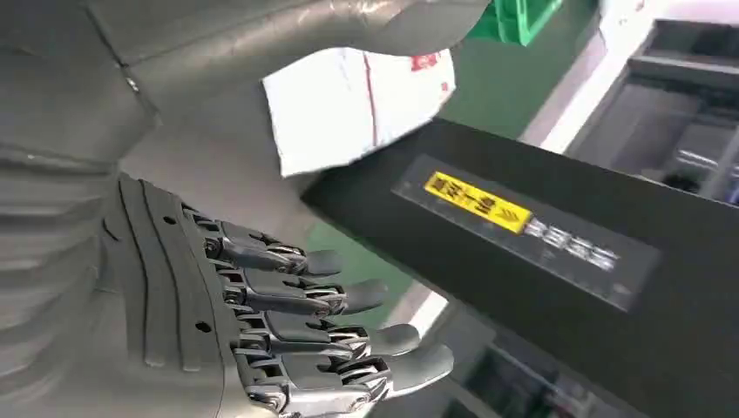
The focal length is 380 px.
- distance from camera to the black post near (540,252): 0.277 m
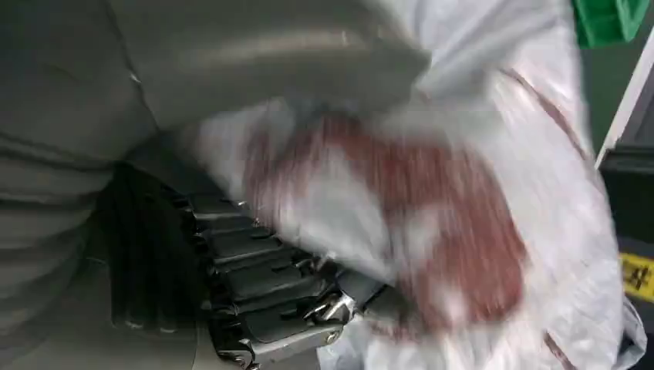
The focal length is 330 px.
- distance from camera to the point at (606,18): 0.301 m
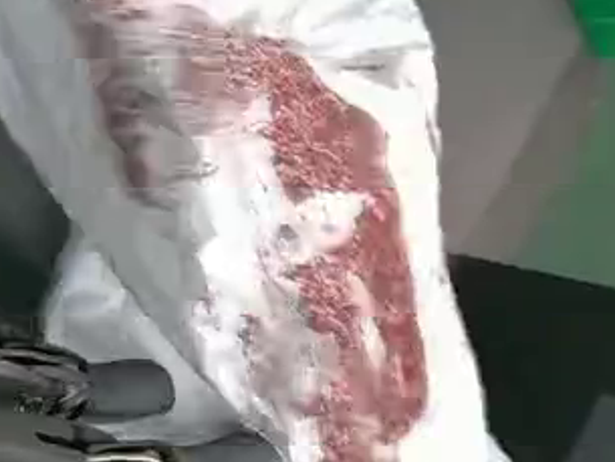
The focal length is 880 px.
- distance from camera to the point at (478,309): 0.402 m
